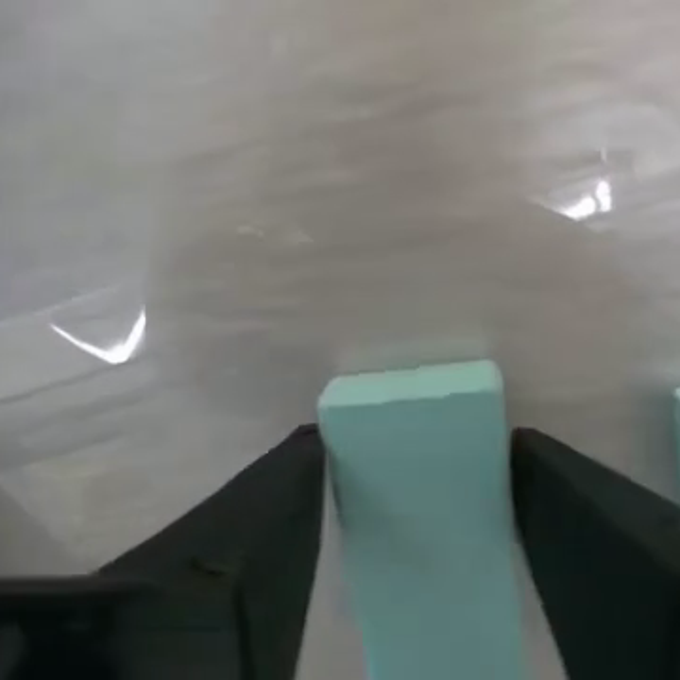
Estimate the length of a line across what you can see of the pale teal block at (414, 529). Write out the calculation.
True span ≈ 2.8 cm
Opposite edges: (343, 537), (510, 519)
Span in pixels = √((510 - 343)² + (537 - 519)²) = 168 px
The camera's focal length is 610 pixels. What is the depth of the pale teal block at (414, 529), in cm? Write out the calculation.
Depth = focal length · true span / span in pixels = 610 · 2.8 / 168 = 10.2 cm
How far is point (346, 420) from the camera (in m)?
0.096
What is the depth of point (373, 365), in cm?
12.3
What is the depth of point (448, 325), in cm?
12.2
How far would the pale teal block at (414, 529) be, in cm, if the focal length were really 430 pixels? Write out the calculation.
Depth = focal length · true span / span in pixels = 430 · 2.8 / 168 = 7.2 cm
